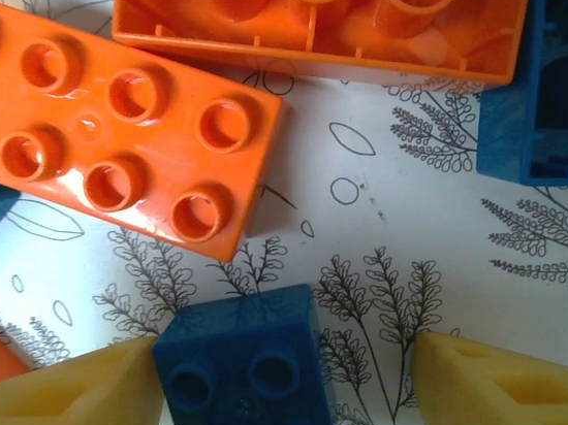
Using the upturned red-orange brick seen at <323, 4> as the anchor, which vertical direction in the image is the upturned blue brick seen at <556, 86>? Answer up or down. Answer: down
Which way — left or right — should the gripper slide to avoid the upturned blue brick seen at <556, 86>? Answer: left
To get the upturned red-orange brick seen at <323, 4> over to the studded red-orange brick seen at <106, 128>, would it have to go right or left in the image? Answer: left
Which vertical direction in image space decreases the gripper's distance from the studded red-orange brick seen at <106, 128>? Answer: up
